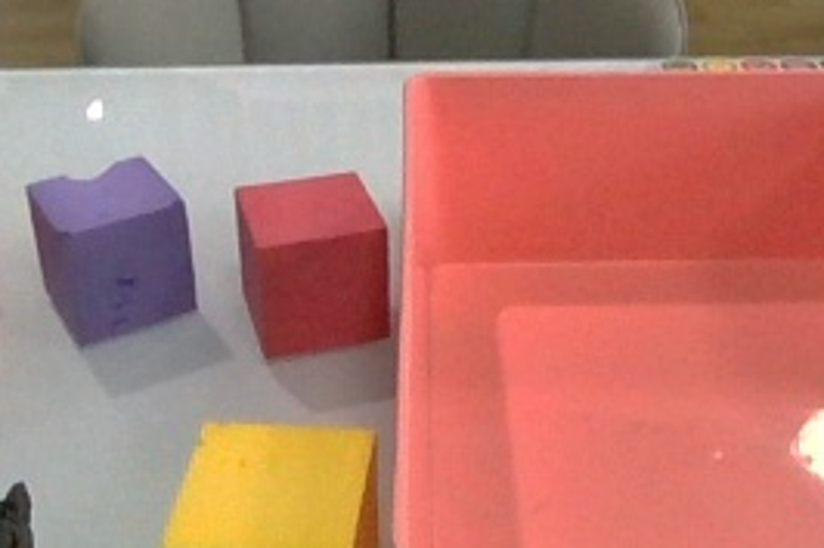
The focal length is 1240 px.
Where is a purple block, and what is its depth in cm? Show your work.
Pixel: (113, 233)
Edge pixels: (97, 177), (136, 326)
Span in pixels = √((136 − 97)² + (326 − 177)²) = 154 px
True span ≈ 7.4 cm
Depth = focal length × true span / span in pixels = 1240 × 7.4 / 154 = 59.6 cm
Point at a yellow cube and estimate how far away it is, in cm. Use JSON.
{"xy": [271, 537], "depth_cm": 38.1}
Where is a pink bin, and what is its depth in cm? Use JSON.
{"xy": [757, 379], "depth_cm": 54.9}
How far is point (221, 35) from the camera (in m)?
1.047
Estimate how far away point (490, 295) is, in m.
0.611
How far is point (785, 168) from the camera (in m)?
0.606
